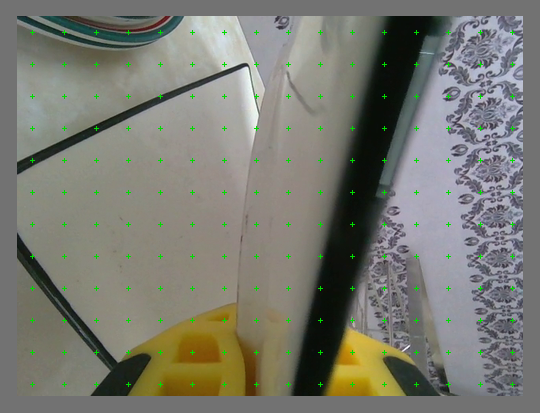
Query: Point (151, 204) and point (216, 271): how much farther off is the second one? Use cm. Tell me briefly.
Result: Roughly 4.0 centimetres farther from the camera.
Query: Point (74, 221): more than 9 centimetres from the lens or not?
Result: yes
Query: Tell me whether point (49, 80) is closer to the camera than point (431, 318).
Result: yes
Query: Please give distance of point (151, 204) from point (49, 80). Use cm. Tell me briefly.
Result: Around 7.5 centimetres.
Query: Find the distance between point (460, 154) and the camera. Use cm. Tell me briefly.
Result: About 32.0 centimetres.
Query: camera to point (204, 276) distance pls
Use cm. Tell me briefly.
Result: Close to 20.6 centimetres.
